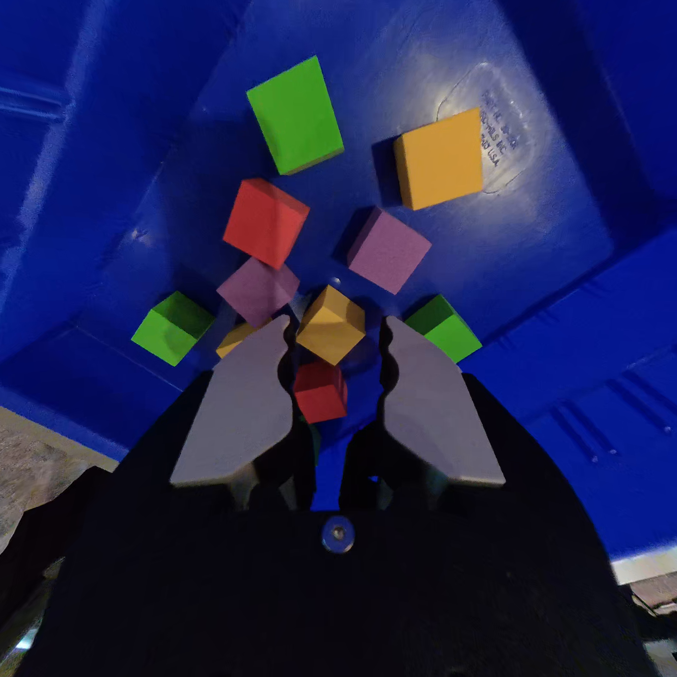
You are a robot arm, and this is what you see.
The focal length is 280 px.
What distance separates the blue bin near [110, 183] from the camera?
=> around 10.9 cm
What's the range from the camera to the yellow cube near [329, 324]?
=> around 13.3 cm
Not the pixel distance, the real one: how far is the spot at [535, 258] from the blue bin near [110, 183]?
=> around 18.9 cm
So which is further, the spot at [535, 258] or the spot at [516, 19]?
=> the spot at [535, 258]
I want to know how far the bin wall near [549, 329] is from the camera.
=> around 14.5 cm
